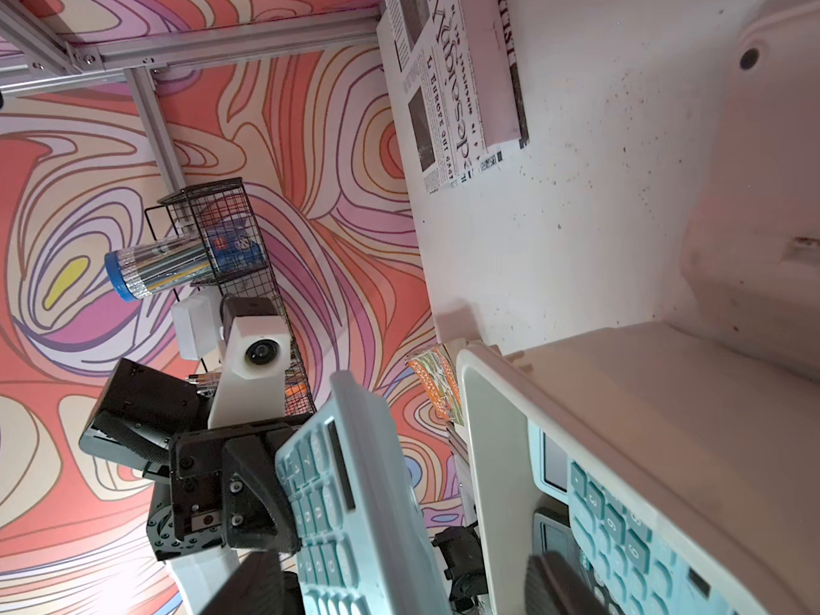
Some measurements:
[request] For alignment with the newspaper at pixel <453, 77>, what lateral step should the arm take, in m?
[reply] Right: 0.037 m.
[request] In the approach direction, what's the distance between the fingertips and the calculator at pixel <364, 548>, in m?
[reply] Approximately 0.042 m.
[request] Left or right: where is the calculator at pixel <364, 548> relative to the jaws?
[reply] Left.
[request] I'm the arm. In my wrist camera, how far is the newspaper at pixel <453, 77> above or below where I'm pointing, in m?
[reply] Up: 0.128 m.
[request] how far forward must the claw go to be level with the newspaper at pixel <453, 77>
Give it in m.
[reply] Approximately 0.394 m.
